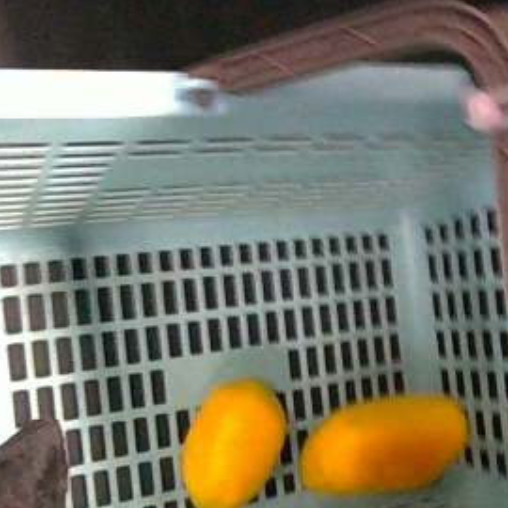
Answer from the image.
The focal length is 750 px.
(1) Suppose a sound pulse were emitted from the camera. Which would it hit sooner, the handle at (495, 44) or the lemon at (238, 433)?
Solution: The handle.
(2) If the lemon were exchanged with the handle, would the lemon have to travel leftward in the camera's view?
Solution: No.
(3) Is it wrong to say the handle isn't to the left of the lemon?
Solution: No.
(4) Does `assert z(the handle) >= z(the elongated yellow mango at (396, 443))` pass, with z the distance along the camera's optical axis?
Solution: No.
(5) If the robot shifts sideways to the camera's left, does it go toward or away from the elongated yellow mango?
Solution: Away from.
